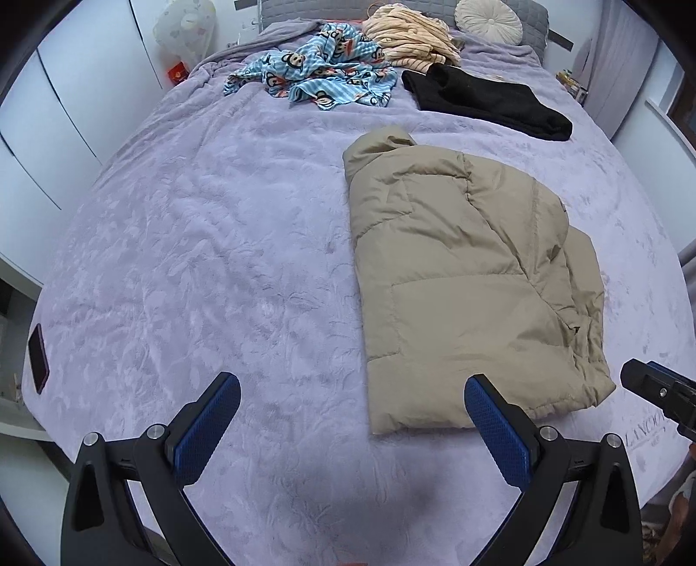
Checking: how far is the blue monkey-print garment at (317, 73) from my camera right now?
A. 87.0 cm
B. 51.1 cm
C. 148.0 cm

B

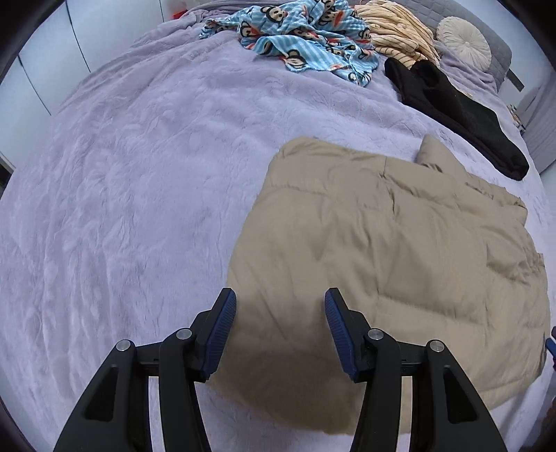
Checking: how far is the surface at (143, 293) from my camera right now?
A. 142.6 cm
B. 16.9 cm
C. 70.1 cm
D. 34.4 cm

B

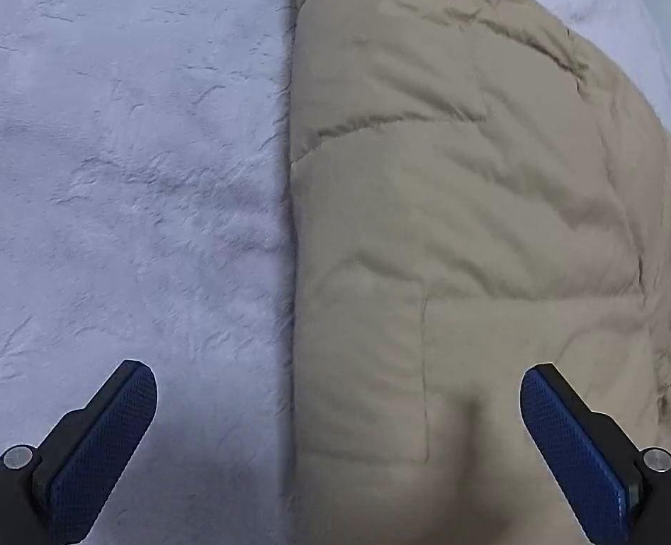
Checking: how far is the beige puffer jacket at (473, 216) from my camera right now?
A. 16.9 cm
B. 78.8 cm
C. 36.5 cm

A

